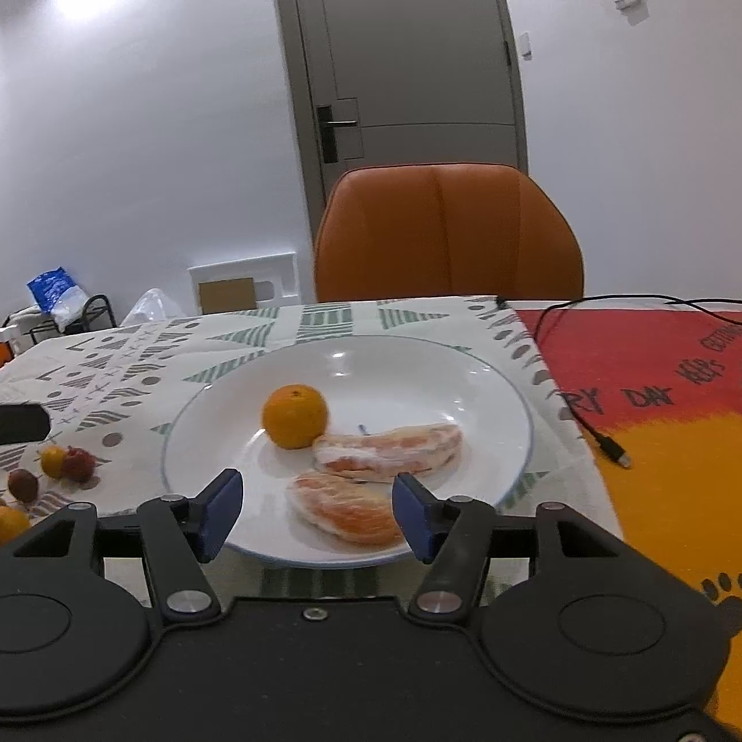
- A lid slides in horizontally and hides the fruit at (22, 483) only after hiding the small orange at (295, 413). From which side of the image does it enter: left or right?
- Right
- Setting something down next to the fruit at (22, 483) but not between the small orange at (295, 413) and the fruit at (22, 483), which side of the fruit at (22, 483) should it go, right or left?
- Left
